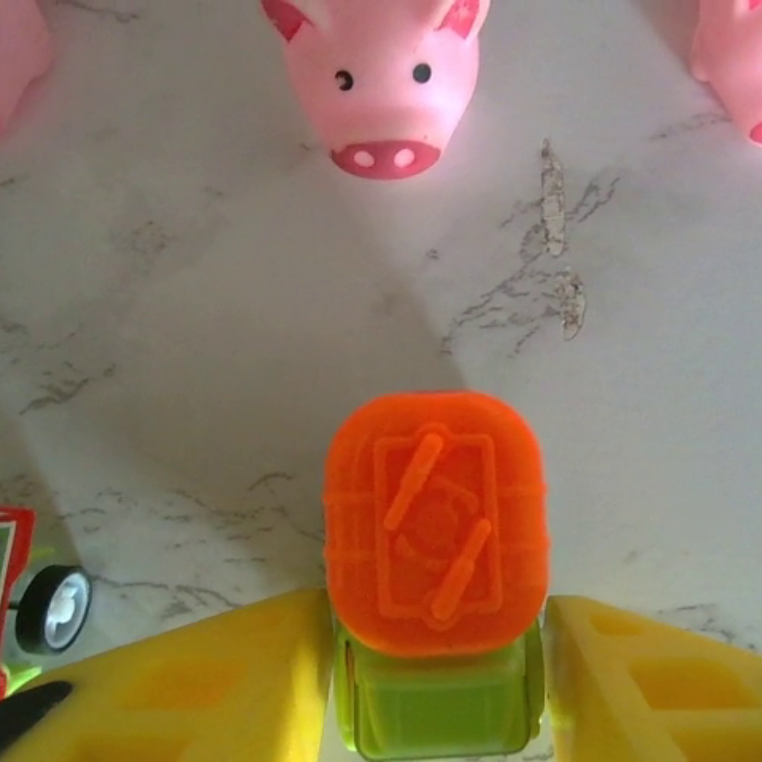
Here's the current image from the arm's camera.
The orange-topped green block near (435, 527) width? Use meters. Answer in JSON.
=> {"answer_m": 0.026}
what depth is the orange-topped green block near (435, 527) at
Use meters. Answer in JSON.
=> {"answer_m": 0.073}
